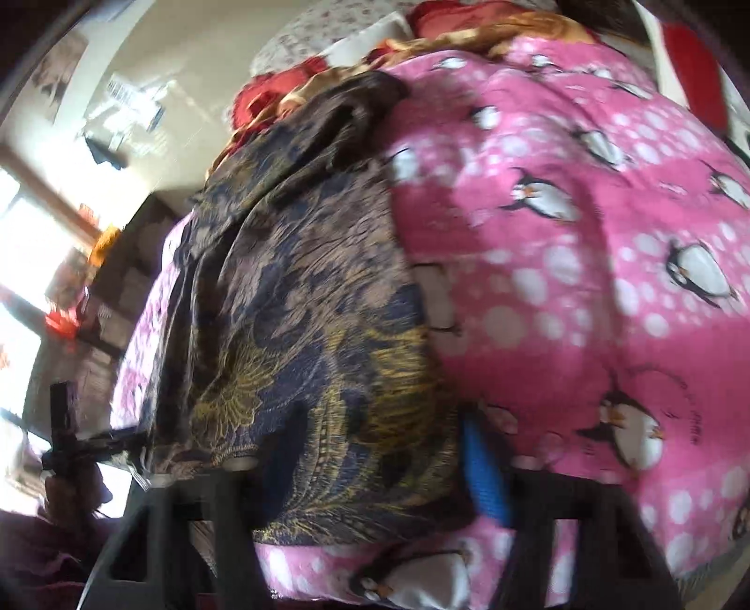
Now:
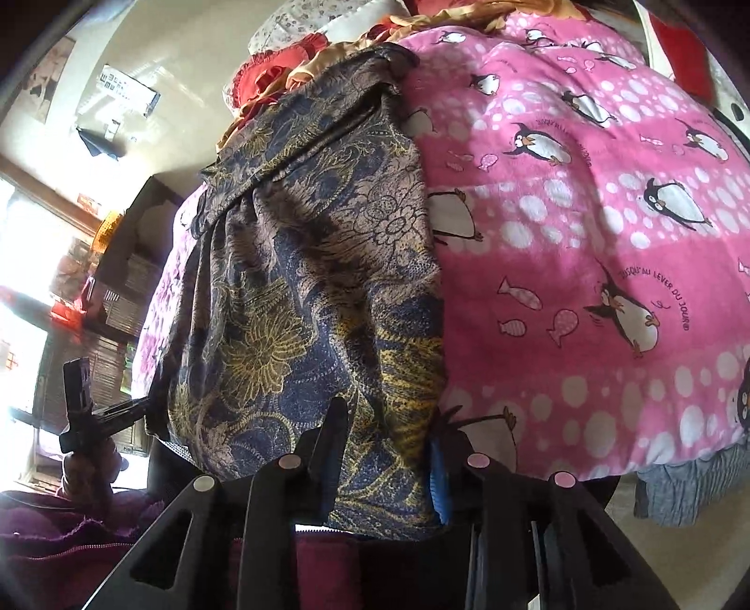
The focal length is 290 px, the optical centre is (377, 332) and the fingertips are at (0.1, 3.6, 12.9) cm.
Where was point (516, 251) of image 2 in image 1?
[503, 352]
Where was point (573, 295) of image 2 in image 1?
[567, 414]
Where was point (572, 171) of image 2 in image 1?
[580, 233]
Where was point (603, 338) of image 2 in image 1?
[593, 470]
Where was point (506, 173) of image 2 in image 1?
[500, 237]
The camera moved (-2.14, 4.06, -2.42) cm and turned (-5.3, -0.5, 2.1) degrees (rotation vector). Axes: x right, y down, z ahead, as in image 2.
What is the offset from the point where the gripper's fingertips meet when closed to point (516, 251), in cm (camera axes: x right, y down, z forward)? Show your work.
Match in image 1: (503, 352)
Lens distortion: too large to triangulate
Estimated depth ≈ 14.5 cm
Right of the camera ≈ 7.8 cm
Down from the camera ≈ -4.6 cm
From the fingertips = (right, down, depth) − fingertips = (7.8, -4.6, 14.5) − (0.1, 3.6, 12.9) = (7.7, -8.2, 1.6) cm
Would closing now pinch that exact spot? no
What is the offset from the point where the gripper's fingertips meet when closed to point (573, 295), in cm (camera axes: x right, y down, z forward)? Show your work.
Match in image 1: (567, 414)
Lens distortion: too large to triangulate
Estimated depth ≈ 12.5 cm
Right of the camera ≈ 10.2 cm
Down from the camera ≈ -1.9 cm
From the fingertips = (right, down, depth) − fingertips = (10.2, -1.9, 12.5) − (0.1, 3.6, 12.9) = (10.1, -5.5, -0.4) cm
Would closing now pinch that exact spot? no
